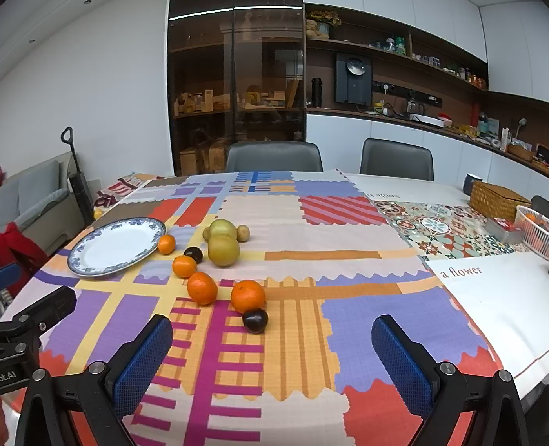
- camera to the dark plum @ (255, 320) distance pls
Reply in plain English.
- The depth of the dark plum @ (255, 320) is 0.236 m.
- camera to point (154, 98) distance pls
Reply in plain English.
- The depth of point (154, 98) is 1.499 m.
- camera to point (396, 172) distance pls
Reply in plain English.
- The depth of point (396, 172) is 0.986 m.
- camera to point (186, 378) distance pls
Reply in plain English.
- The depth of point (186, 378) is 0.186 m.
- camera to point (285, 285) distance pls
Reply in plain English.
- The depth of point (285, 285) is 0.316 m.
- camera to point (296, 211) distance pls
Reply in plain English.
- The depth of point (296, 211) is 0.538 m.
